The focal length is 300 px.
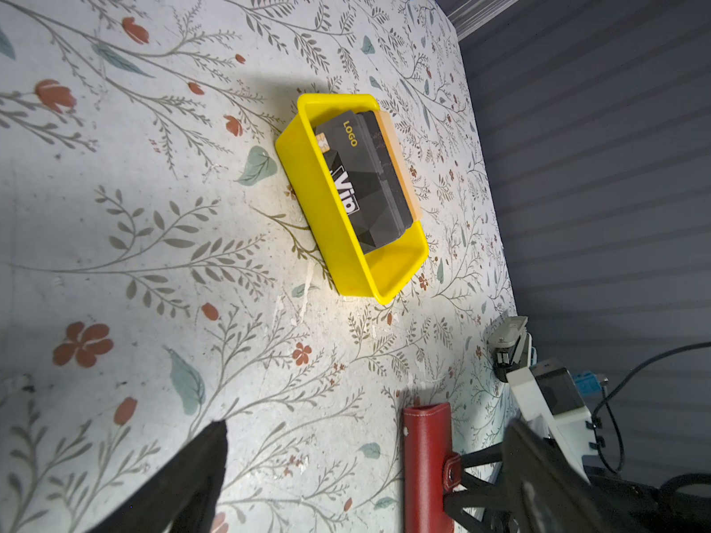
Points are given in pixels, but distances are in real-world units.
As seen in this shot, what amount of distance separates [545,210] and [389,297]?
0.556 meters

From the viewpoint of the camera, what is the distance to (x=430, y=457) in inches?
9.61

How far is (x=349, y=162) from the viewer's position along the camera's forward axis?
7.95 inches

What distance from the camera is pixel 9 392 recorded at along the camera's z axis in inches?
4.01

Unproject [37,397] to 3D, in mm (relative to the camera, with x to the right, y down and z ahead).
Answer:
(-110, 42, 106)

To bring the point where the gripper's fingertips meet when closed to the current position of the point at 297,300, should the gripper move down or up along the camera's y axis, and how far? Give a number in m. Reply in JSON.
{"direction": "up", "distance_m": 0.030}

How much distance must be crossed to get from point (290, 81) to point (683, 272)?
2.193 ft

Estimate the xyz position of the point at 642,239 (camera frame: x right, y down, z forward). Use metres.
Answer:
(0.507, -0.044, 0.513)

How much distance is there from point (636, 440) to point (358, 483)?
25.59 inches

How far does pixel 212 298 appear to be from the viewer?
0.156 m

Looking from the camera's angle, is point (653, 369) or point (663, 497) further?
point (653, 369)

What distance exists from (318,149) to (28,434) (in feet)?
0.535

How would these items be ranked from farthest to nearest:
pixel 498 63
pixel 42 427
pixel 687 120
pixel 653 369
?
pixel 498 63, pixel 653 369, pixel 687 120, pixel 42 427

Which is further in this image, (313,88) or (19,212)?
(313,88)

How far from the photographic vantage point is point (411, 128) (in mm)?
376

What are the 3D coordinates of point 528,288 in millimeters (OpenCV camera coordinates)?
(375, 44, 637)

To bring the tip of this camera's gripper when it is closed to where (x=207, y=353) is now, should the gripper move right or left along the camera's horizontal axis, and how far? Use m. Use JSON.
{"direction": "left", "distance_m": 0.075}

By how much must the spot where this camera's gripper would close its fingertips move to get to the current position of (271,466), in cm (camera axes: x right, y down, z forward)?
(-4.8, 5.1, 7.0)

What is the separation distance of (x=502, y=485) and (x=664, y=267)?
51.8 cm

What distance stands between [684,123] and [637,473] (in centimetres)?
58.9

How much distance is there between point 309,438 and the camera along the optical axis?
0.185m

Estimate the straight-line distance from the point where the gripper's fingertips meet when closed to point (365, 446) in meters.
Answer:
0.145

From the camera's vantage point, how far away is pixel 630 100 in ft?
1.656

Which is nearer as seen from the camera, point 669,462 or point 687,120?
point 687,120

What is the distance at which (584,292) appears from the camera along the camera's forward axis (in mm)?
576

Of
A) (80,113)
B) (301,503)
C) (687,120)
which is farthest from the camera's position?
(687,120)

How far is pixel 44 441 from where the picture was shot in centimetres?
10.5
